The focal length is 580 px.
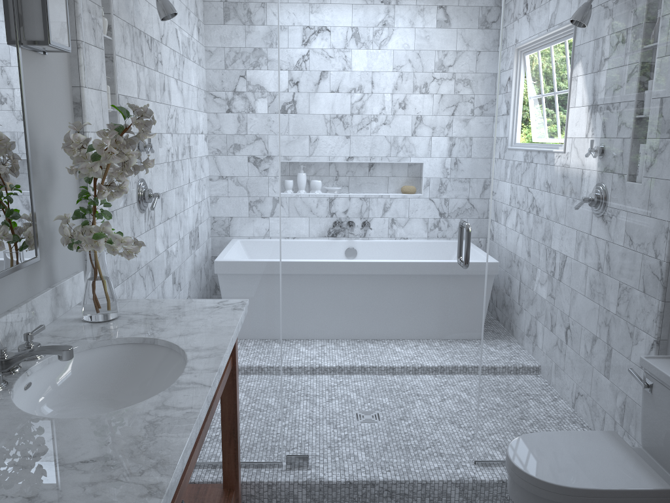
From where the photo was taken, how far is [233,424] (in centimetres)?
217

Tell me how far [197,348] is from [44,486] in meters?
0.69

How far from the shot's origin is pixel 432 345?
17.2ft

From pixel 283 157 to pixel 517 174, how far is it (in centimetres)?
251

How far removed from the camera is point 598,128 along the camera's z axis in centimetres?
532

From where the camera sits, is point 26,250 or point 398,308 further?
point 398,308

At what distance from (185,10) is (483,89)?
138 inches

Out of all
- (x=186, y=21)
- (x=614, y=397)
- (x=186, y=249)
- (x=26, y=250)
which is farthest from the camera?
(x=186, y=21)

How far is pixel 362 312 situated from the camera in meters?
5.32

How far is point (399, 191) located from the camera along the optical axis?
6415 millimetres

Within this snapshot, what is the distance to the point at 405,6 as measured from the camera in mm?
6884

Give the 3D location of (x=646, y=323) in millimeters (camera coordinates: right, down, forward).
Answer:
(2464, 573, 4596)

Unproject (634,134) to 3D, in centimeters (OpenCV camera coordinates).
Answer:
(265, -103, 512)

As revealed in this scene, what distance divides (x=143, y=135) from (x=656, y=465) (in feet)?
6.58

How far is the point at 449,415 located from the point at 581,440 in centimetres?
251

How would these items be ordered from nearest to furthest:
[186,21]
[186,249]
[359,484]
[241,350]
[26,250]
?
[26,250] < [359,484] < [241,350] < [186,249] < [186,21]

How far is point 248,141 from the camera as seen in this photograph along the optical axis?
655cm

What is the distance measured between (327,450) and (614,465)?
2.53 metres

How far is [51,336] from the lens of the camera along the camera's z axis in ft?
5.89

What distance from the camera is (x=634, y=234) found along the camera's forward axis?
189 inches

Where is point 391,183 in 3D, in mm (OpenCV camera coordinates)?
(627, -758, 6433)

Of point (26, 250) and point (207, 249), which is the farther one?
point (207, 249)

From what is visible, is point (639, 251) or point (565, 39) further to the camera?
point (565, 39)
